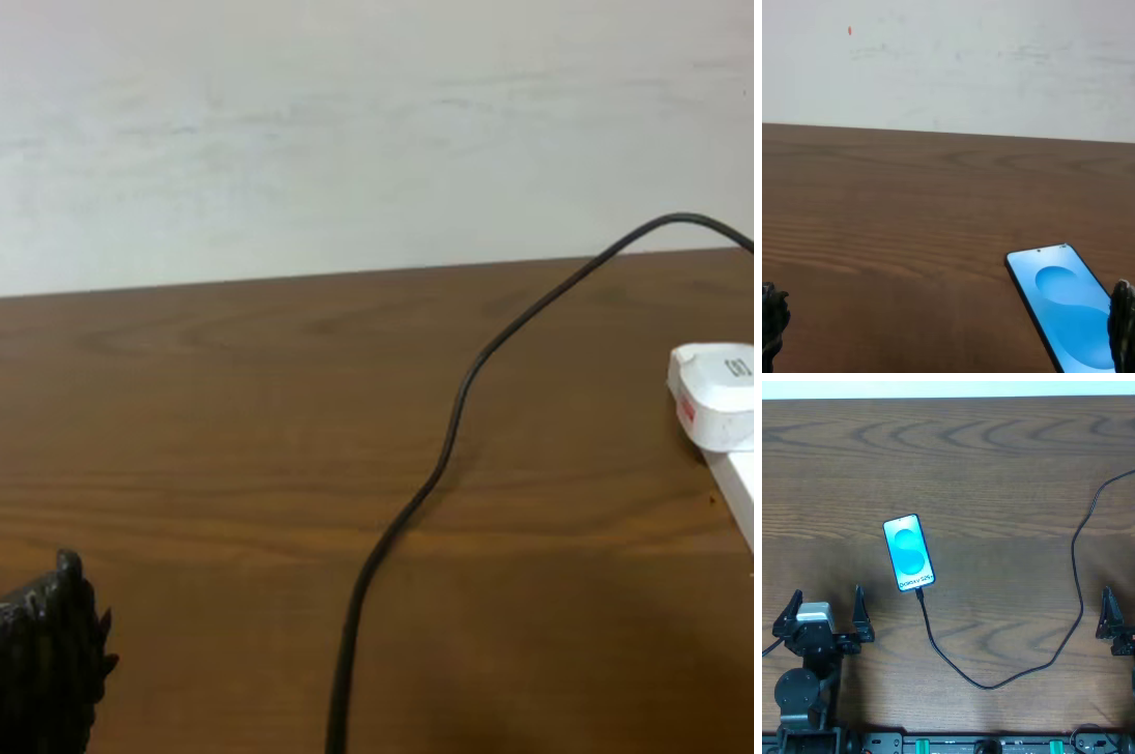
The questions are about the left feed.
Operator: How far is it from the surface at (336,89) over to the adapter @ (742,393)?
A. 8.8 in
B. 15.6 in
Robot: B.
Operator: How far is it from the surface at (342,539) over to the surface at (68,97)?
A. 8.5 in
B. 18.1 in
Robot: B.
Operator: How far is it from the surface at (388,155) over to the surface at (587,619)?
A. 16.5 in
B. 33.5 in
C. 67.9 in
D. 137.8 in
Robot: A.
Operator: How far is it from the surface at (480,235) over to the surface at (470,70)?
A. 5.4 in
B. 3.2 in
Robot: A.
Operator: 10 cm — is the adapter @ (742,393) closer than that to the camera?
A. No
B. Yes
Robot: A.
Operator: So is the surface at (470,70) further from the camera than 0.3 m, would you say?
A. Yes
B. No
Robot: A.
